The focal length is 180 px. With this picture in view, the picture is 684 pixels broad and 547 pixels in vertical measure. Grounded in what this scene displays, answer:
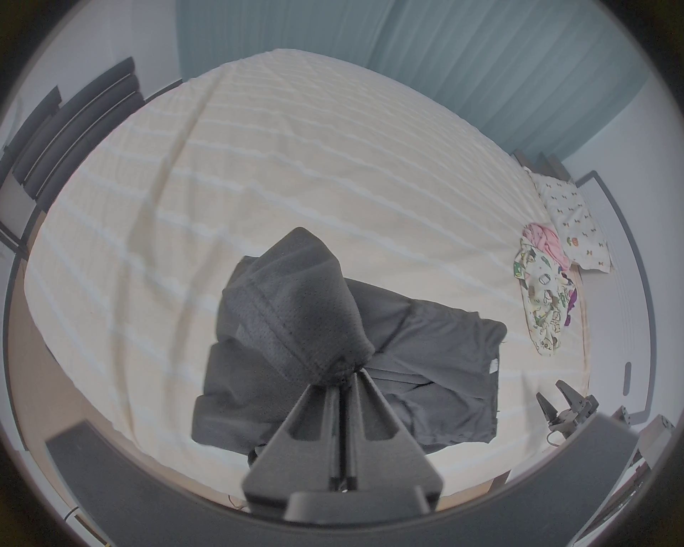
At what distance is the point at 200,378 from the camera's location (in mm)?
146

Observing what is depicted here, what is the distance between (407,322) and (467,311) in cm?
12.3

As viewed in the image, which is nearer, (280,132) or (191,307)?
(191,307)

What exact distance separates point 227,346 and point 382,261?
210 millimetres

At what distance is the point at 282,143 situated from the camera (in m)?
0.275

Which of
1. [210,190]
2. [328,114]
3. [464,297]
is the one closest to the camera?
[210,190]

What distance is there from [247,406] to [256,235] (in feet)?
0.607

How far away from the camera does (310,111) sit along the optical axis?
0.335 meters

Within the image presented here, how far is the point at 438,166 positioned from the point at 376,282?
1.228 ft

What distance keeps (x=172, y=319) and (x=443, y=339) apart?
323 mm

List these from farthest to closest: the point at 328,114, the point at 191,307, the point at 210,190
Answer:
1. the point at 328,114
2. the point at 210,190
3. the point at 191,307

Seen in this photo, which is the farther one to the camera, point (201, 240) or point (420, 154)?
point (420, 154)

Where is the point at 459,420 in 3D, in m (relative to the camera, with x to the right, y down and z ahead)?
(0.160, 0.199, 0.181)

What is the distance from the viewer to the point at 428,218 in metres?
0.302

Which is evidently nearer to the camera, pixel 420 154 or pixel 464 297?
pixel 464 297

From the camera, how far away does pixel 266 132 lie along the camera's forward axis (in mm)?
277

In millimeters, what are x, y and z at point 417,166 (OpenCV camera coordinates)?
(170, -236, 355)

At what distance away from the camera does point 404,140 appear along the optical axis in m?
0.387

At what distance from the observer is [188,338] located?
0.156 m

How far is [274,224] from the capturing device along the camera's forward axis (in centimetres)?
22.3

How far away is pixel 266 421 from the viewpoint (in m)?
0.128

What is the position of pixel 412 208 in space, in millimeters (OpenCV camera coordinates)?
(124, -114, 299)

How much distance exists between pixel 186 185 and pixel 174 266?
0.423ft
